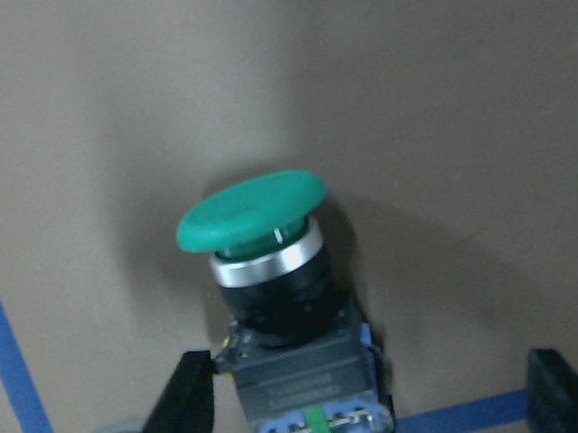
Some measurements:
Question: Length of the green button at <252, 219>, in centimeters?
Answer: ~3.7cm

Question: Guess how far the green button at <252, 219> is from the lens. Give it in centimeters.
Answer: ~12.4cm

